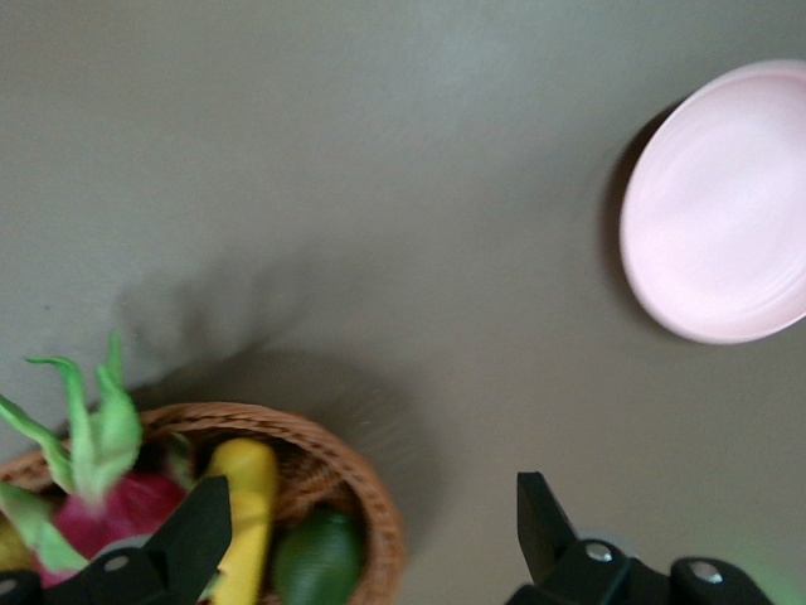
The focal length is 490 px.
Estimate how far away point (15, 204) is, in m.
0.325
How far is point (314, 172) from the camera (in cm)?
33.8
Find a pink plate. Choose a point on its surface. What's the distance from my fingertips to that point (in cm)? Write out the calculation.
Where the fingertips would meet: at (373, 482), depth ≈ 16.4 cm
Pink plate: at (714, 201), depth ≈ 35.9 cm
Ahead = object depth − fingertip depth = 35.9 − 16.4 = 19.5 cm
Right of the fingertips ≈ 24.0 cm
Down from the fingertips ≈ -13.7 cm
Total distance = √(ahead² + right² + down²) = √(19.5² + 24.0² + (-13.7)²) = 33.8 cm
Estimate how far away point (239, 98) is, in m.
0.322
